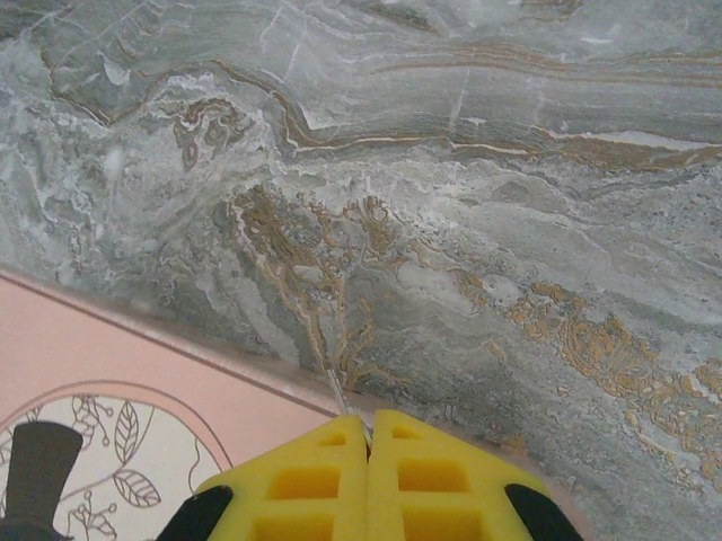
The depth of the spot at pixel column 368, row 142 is 236 mm.
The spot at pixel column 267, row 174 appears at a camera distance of 247 mm.
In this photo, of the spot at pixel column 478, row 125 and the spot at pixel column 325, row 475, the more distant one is the spot at pixel column 478, row 125.
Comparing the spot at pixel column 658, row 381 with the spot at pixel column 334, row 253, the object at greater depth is the spot at pixel column 334, row 253.
